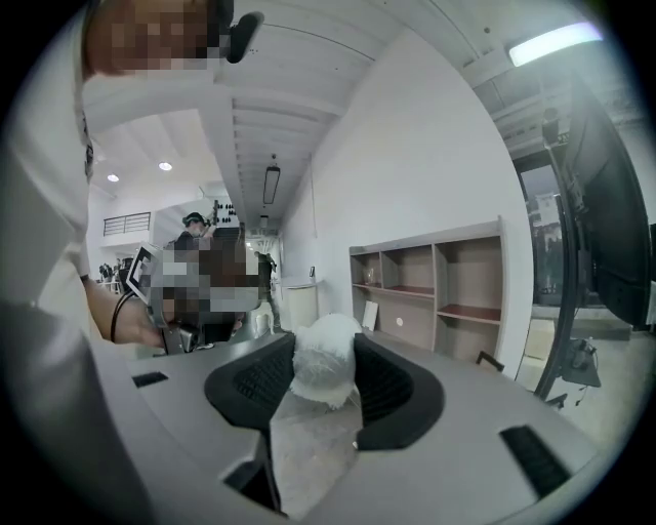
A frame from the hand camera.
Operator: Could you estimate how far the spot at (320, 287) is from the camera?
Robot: 2.08 m
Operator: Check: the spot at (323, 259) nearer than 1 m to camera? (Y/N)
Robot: N
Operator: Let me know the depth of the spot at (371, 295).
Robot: 1.12 m
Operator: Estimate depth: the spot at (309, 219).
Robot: 2.39 m
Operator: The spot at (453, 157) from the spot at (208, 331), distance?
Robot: 0.97 m
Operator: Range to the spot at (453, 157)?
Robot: 0.51 m
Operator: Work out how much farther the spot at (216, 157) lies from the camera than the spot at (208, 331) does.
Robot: 1.43 m
